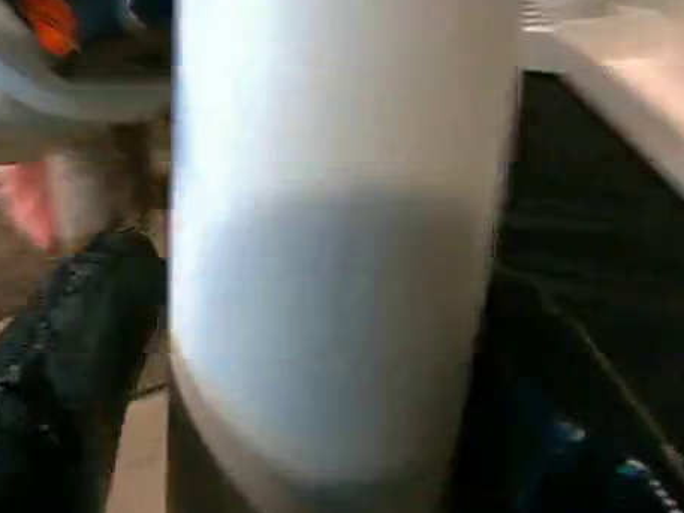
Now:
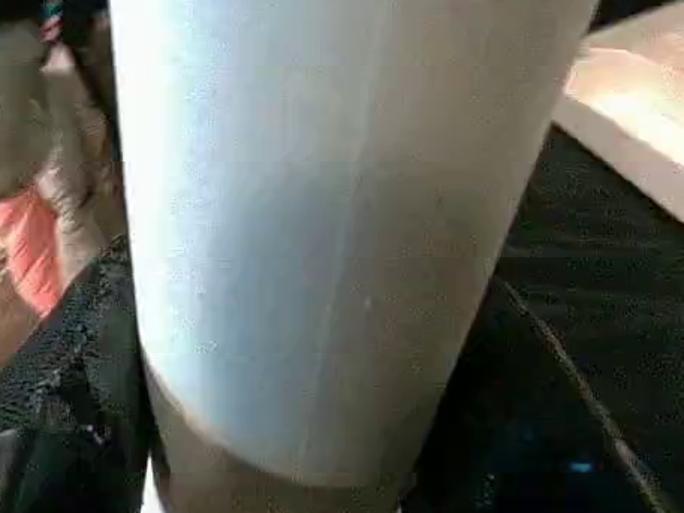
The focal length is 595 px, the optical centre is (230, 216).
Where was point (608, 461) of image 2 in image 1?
on the gripper
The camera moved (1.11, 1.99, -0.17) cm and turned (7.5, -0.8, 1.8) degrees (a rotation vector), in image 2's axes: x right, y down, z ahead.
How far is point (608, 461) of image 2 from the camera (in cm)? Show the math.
Same point in image 1: it moves with the camera, so can't triangulate
Depth by eye ≈ 5.7 cm
